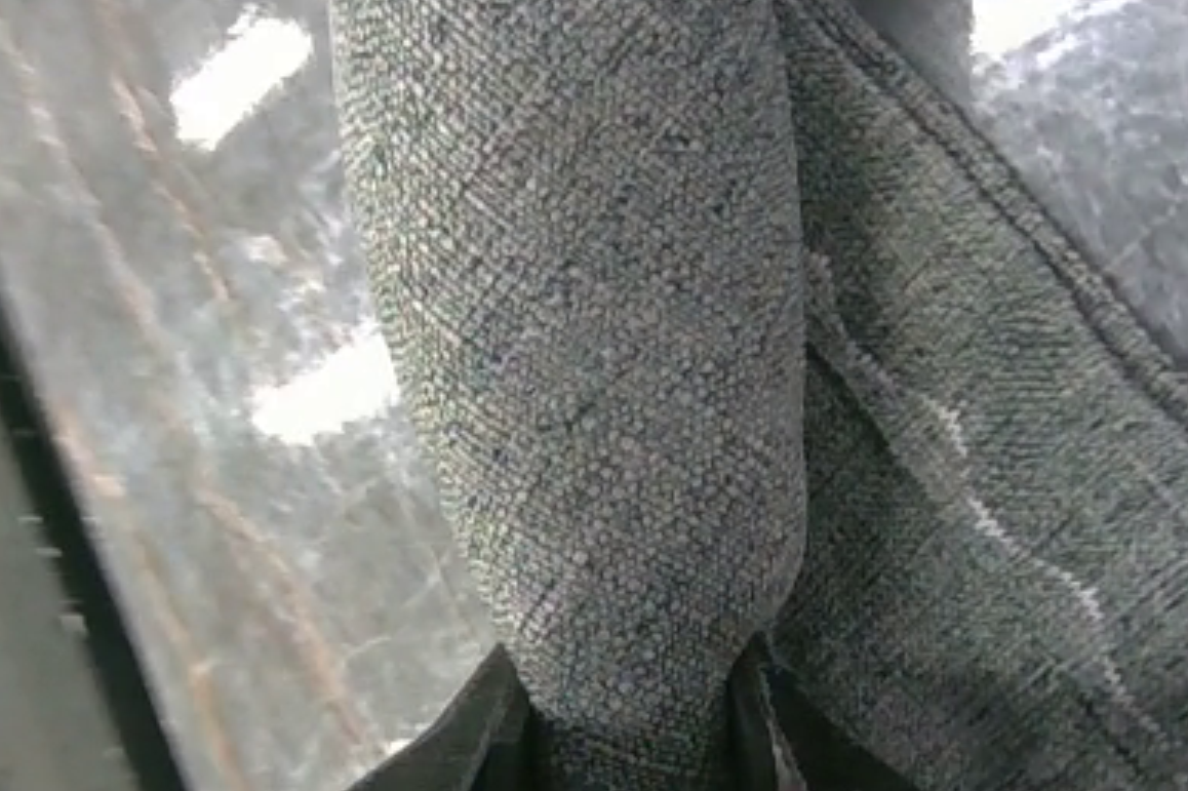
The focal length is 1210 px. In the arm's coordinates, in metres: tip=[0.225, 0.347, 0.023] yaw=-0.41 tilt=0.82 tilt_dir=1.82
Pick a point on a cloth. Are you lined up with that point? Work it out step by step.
Cloth: pixel (755, 355)
Spot straight below the gripper: (696, 634)
Offset right in the picture ~ 0.023 m
Offset up in the picture ~ 0.042 m
Picture right, in the arm's axes = (cos(yaw), sin(yaw)) = (cos(-0.41), sin(-0.41)) = (0.917, -0.399)
Picture up, in the arm's axes = (-sin(yaw), cos(yaw)) = (0.399, 0.917)
Move = offset right * picture right + offset up * picture up = 0.023 * (0.917, -0.399) + 0.042 * (0.399, 0.917) = (0.038, 0.029) m
New position = tip + move = (0.225, 0.347) + (0.038, 0.029) = (0.263, 0.376) m
Length of the move = sqrt(0.038**2 + 0.029**2) = 0.048 m
Lined up (within 0.02 m)? 0.048 >= 0.02, so no
